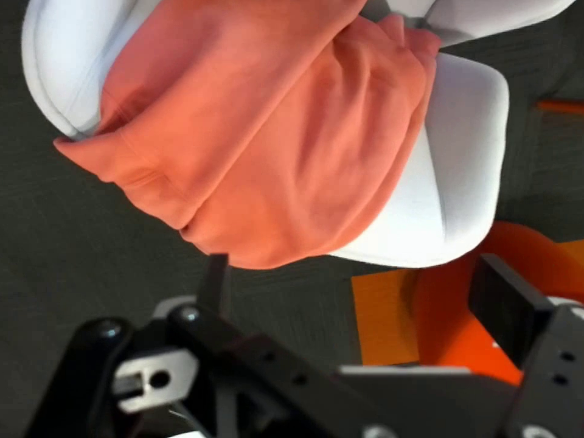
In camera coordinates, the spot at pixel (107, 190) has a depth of 1.347 m.
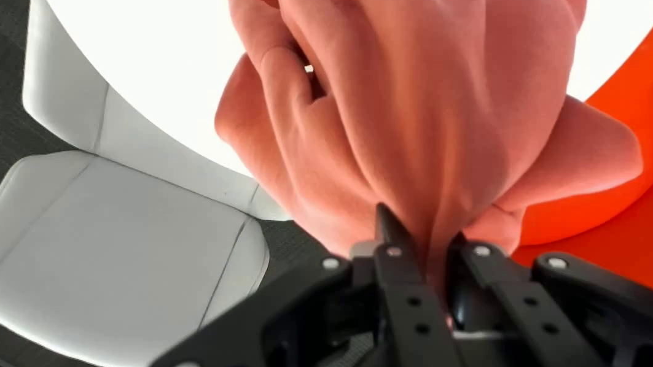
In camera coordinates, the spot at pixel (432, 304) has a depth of 0.096 m.
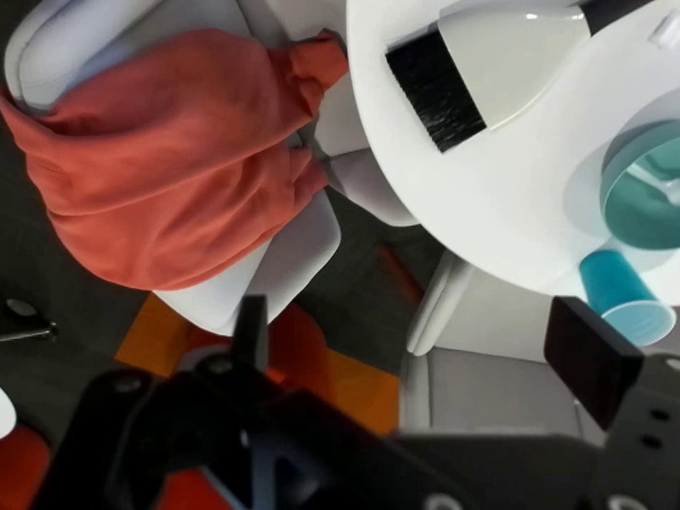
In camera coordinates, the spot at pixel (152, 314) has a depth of 1.898 m.
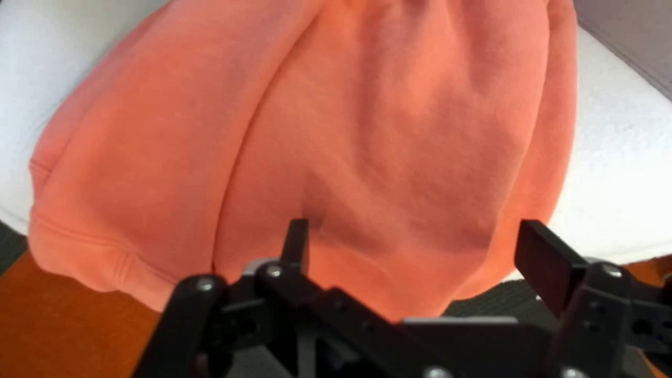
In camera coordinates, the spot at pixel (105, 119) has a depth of 0.181 m.
